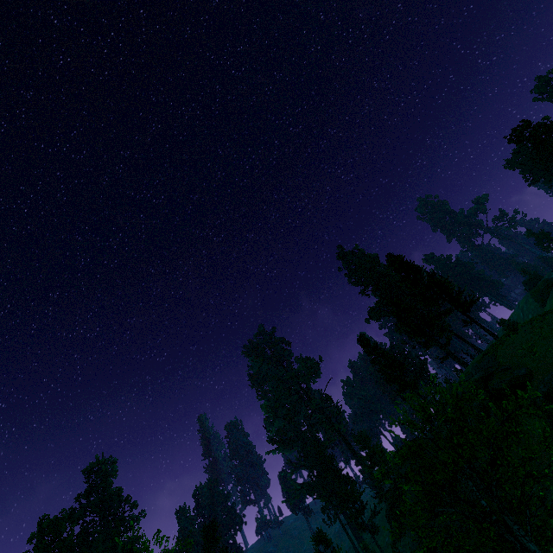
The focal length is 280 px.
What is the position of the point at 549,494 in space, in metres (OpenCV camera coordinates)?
(18.22, 14.59, 18.48)

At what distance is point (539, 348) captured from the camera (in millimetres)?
22891

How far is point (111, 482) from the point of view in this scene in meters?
75.1

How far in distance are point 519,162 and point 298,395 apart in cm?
8404

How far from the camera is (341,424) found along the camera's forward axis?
6756 centimetres

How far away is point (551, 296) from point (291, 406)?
64019 millimetres

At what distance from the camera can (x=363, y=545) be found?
4450 centimetres

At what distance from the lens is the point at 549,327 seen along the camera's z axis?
76.7 feet

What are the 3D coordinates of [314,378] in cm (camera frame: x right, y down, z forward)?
(1081, 2944, 7950)

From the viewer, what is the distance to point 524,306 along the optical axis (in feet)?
230

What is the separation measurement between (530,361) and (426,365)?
48.7 meters

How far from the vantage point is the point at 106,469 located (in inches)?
2958

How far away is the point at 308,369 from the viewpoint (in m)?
74.1

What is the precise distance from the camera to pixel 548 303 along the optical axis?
192 ft

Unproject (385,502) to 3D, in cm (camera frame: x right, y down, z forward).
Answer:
(2394, 4949, 6056)
